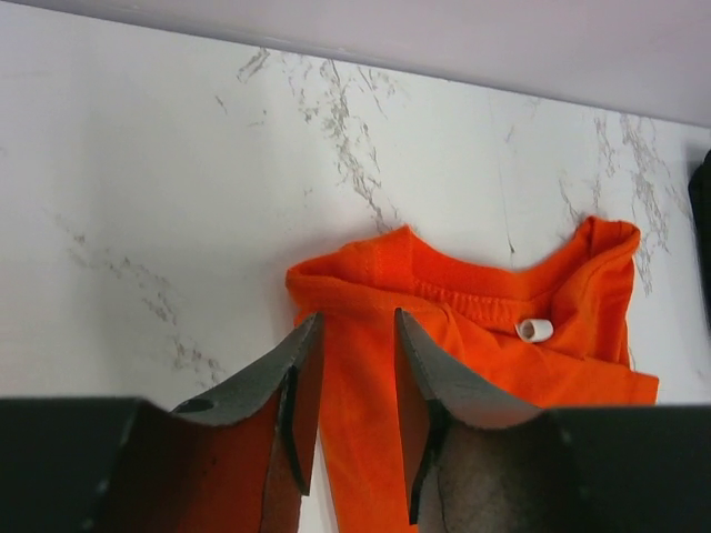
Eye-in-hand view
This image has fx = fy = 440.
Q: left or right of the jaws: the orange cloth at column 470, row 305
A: right
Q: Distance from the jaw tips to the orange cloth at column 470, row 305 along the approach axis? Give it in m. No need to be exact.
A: roughly 0.04 meters
